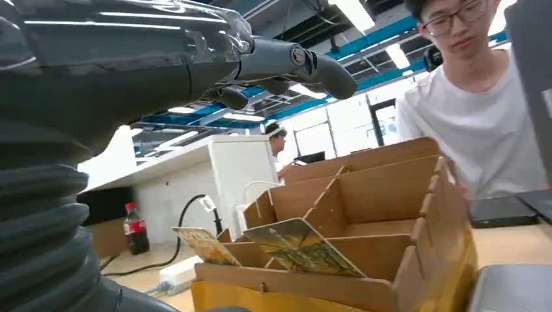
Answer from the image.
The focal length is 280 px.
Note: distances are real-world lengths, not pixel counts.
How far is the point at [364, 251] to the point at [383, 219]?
Roughly 9.9 centimetres.
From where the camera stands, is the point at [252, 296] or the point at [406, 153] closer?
The point at [252, 296].
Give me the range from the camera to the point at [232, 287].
Roughly 22.8 centimetres.
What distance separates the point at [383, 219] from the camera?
Roughly 27.1 centimetres.
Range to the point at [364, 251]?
Roughly 18.2 centimetres.
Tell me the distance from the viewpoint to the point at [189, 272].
Roughly 43.3 centimetres.
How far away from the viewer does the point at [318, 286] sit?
Roughly 16.7 centimetres.
